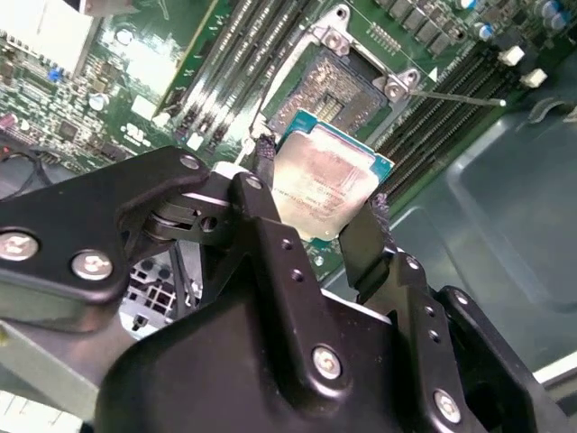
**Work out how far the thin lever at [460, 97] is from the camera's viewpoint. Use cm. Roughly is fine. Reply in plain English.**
The thin lever at [460, 97] sits about 22 centimetres away.

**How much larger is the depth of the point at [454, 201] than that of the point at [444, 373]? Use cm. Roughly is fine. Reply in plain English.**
by 15 centimetres

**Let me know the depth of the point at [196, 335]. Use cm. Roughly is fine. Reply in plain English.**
Looks like 6 centimetres.

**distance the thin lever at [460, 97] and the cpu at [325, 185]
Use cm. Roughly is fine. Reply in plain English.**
Around 13 centimetres, point to point.

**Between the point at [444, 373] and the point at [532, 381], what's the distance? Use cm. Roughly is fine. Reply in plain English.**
It comes to 3 centimetres.

